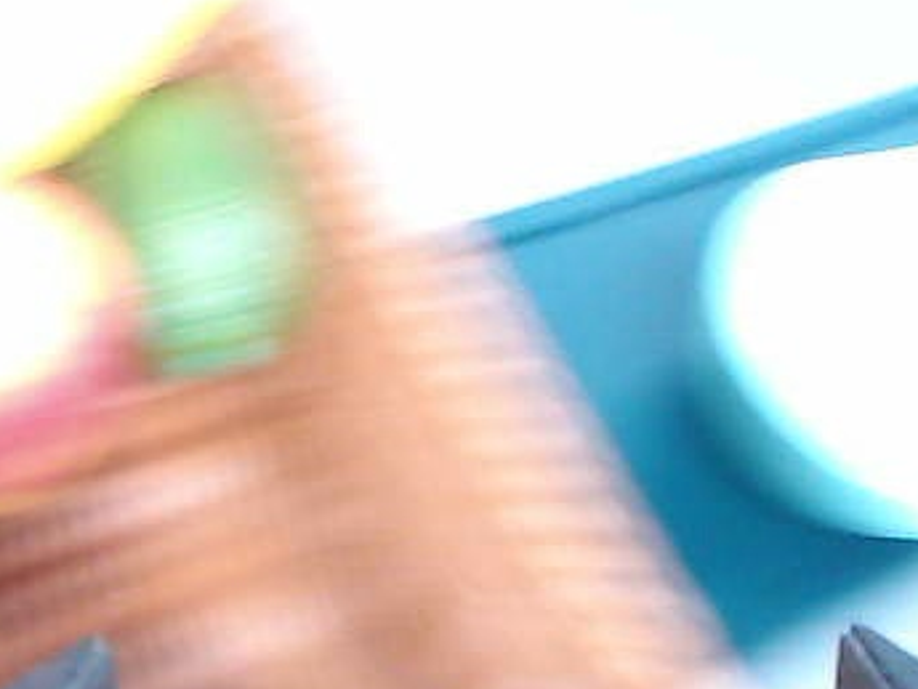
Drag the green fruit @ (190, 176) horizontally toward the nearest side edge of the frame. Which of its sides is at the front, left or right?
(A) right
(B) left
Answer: B
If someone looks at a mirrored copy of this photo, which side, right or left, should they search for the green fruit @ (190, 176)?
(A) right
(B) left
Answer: A
